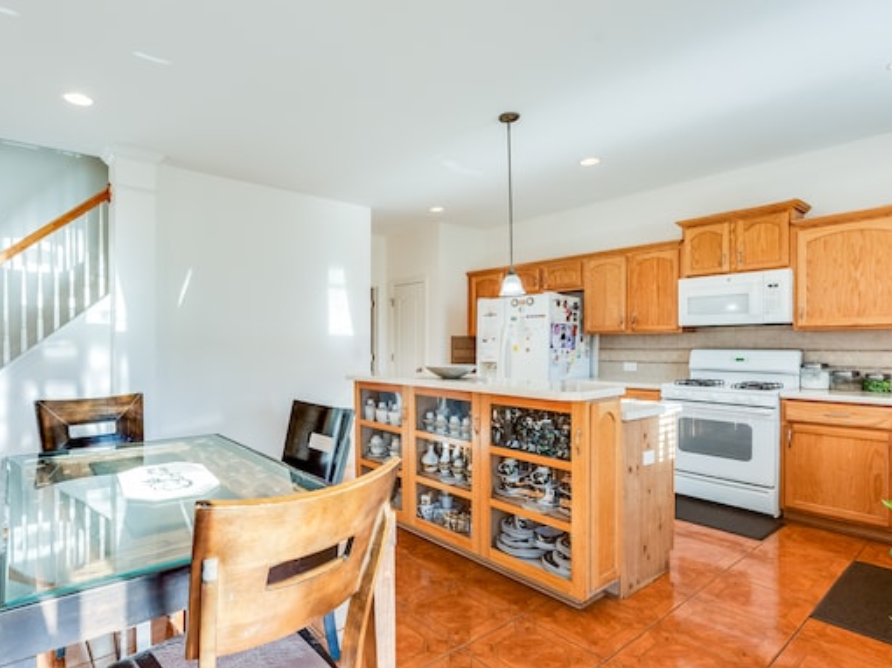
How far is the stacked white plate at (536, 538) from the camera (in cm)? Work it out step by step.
Edges: (495, 533), (571, 553)
Real span ~ 40.8 cm
Span in pixels = sqrt((571 - 495)**2 + (553 - 533)**2) = 79 px
Focal length ~ 490 px
Distance from the camera = focal length * real span / span in pixels = 490 * 40.8 / 79 = 253.1 cm
